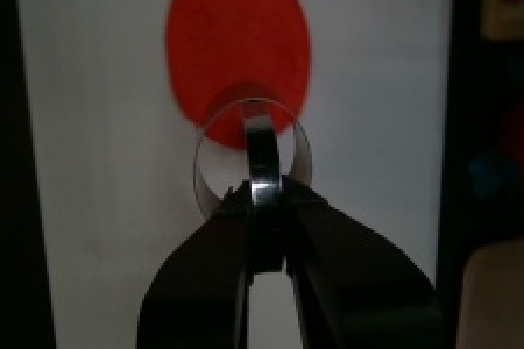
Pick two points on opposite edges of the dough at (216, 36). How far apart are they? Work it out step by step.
True size ≈ 9.0 cm
Endpoints: (165, 32), (309, 44)
Size in pixels = √((309 − 165)² + (44 − 32)²) = 144 px
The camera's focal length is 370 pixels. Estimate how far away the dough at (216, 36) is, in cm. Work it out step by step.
Distance from the camera = focal length × true size / size in pixels = 370 × 9.0 / 144 = 23.1 cm
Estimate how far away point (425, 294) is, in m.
0.07
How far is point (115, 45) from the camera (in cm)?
22.3
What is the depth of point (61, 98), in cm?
22.5
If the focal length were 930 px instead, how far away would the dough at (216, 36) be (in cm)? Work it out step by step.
Distance from the camera = focal length × true size / size in pixels = 930 × 9.0 / 144 = 58.1 cm
